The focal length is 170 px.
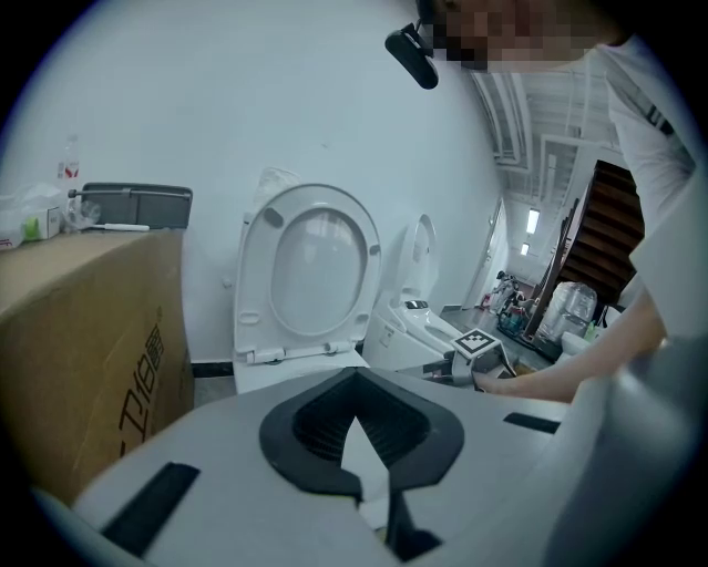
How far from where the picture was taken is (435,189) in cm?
99.0

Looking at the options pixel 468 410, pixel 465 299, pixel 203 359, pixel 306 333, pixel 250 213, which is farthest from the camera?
pixel 465 299

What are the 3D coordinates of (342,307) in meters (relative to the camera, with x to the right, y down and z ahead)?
(-0.030, 0.064, 0.444)

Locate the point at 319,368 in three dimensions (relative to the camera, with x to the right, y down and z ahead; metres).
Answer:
(-0.092, 0.228, 0.417)

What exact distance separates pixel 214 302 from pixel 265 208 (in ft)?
1.521

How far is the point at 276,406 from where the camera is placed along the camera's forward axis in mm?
58

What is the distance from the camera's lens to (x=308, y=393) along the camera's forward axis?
0.071m

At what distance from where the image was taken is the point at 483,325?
2118 millimetres

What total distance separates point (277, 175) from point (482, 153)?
2161mm

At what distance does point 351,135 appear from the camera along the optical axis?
1.855ft

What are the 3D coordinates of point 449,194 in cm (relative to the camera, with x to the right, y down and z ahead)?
(73.2, -68.8, 110.3)

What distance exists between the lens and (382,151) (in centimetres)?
67.1

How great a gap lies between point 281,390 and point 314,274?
318 millimetres

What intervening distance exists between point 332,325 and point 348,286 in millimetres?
112

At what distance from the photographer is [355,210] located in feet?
1.268

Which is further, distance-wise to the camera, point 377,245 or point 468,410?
point 377,245

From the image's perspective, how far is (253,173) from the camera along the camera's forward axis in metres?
0.439

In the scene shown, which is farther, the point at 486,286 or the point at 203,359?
the point at 486,286

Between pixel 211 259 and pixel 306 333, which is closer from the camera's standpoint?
pixel 306 333

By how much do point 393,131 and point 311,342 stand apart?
3.274 feet

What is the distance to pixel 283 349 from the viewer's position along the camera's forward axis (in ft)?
1.202

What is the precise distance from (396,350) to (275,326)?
62.6cm

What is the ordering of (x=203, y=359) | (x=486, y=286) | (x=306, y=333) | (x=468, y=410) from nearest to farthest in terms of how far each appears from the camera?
(x=468, y=410), (x=306, y=333), (x=203, y=359), (x=486, y=286)
